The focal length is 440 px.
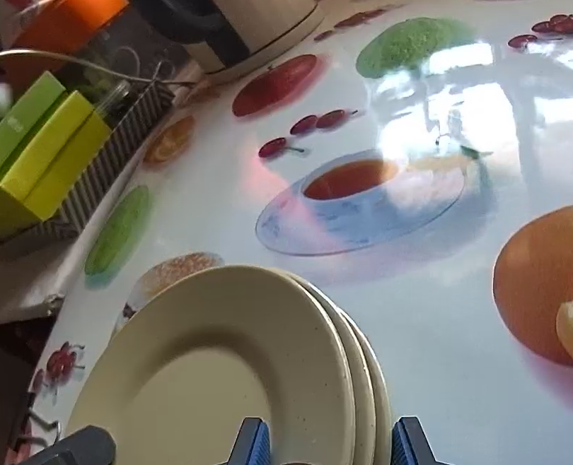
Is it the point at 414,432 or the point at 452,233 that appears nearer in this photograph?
the point at 414,432

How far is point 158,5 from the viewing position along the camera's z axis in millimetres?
311

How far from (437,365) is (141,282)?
20.2cm

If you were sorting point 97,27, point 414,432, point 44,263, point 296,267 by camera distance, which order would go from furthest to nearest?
point 97,27, point 44,263, point 296,267, point 414,432

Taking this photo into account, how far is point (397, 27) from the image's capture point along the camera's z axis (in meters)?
0.312

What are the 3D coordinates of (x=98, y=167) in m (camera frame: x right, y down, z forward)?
(-0.202, -0.076, 0.438)

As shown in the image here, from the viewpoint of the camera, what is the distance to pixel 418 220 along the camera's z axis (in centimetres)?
17.3

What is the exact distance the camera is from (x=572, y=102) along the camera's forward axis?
6.62 inches

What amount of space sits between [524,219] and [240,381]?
0.390ft

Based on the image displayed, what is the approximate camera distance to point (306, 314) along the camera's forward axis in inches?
5.10

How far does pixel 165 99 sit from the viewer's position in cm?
51.9

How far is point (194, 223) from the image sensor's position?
0.275 meters

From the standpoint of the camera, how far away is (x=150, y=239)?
0.982ft

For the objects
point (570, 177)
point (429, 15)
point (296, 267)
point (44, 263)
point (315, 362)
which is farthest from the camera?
point (44, 263)

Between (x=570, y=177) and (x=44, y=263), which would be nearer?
(x=570, y=177)

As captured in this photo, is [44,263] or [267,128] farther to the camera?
[44,263]

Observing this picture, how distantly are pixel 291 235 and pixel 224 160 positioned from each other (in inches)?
4.68

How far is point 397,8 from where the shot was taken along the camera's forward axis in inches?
13.46

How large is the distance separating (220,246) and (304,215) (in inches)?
2.16

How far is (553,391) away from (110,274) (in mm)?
294

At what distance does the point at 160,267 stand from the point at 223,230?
5.2cm

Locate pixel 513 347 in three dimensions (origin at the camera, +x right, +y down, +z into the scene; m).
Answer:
(0.070, 0.034, 0.118)

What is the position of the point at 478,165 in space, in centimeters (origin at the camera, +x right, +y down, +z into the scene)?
(8.1, -3.2, 17.4)
